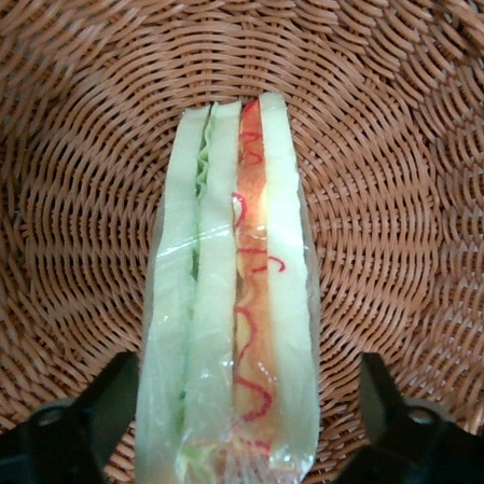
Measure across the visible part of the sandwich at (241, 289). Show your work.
True size ≈ 5.5 cm
Edge pixels: (147, 289), (317, 289)
Apparent size = 317 − 147 = 170 px
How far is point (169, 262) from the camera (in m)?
0.135
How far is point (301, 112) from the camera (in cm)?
20.3
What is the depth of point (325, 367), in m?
0.223
